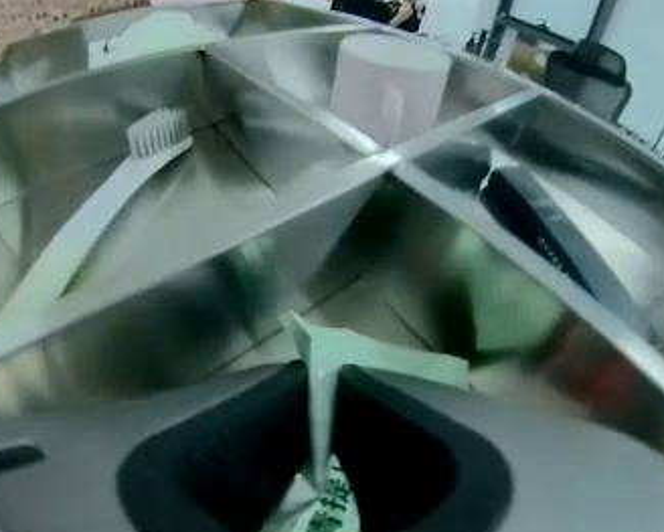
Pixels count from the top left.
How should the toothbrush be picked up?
Grip it gently by the handle and keep the bristles from touching anything.
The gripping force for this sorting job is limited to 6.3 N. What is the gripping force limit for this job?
6.3 N
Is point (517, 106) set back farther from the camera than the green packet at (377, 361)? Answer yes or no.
Yes
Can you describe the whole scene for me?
A gripper with dark fingers is working over a shiny metal tray split into compartments. The compartments hold several everyday items, including a toothbrush and a pale pinkish cup. An office chair is visible in the background.
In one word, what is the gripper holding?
Packet
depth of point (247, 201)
Approximately 22 cm
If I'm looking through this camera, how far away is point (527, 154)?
Approximately 27 cm
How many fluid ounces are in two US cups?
16 fluid ounces
